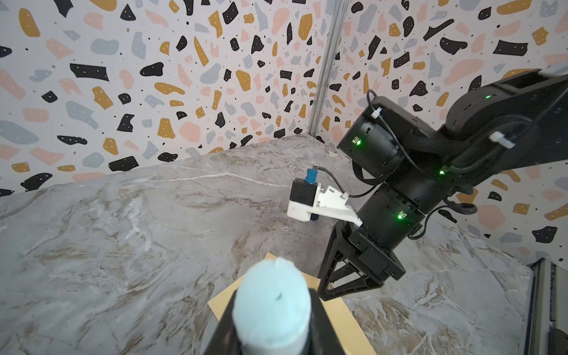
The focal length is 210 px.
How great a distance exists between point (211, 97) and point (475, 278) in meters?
0.71

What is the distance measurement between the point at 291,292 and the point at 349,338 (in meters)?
0.29

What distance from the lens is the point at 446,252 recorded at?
453mm

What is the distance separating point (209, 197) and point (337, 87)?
23.31 inches

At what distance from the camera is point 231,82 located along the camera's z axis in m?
0.59

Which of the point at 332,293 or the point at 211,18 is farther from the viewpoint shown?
the point at 211,18

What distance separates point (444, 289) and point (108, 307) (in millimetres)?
541

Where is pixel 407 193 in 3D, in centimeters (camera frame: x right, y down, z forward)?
(13.3, 1.7, 22.6)

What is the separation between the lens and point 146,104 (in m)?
0.48

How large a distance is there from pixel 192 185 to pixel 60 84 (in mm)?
286

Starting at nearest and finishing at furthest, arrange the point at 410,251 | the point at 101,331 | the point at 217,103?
the point at 101,331, the point at 410,251, the point at 217,103

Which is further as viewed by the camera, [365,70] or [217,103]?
[365,70]

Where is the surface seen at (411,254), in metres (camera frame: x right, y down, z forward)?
(0.262, 0.149, 0.429)

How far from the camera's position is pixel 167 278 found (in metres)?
0.31

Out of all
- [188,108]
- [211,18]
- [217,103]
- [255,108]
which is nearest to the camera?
[211,18]

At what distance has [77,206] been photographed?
38.2 centimetres

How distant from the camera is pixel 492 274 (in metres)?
0.42

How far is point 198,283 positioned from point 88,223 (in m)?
0.23

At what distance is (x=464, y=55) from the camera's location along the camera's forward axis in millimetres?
524

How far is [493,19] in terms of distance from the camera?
483 millimetres

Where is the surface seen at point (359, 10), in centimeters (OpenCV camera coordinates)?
(23.2, -47.9, 66.5)

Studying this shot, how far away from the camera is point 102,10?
37.2 cm
